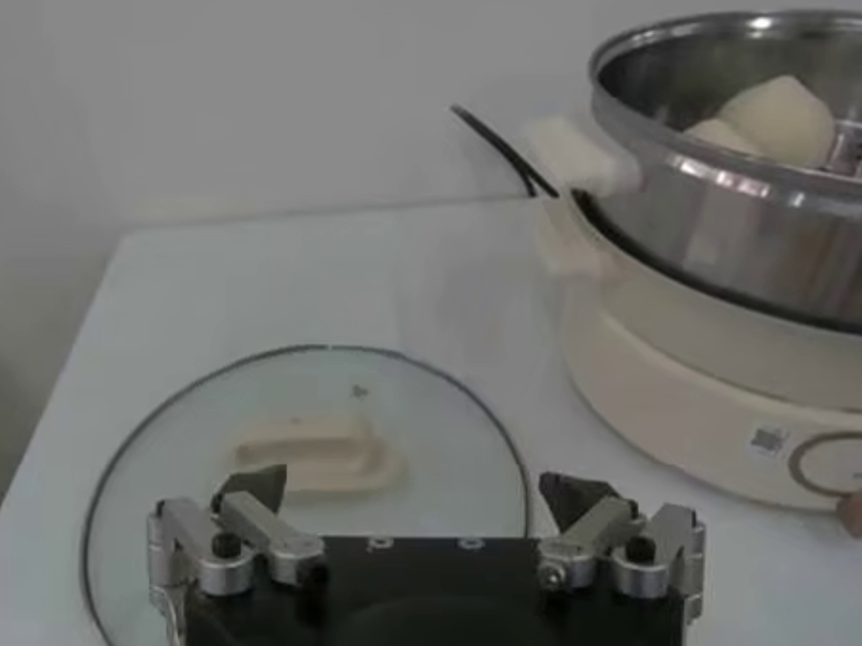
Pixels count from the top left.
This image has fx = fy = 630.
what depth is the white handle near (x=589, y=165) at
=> 344mm
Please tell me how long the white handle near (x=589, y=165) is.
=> 67mm
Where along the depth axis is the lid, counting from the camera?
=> 408mm
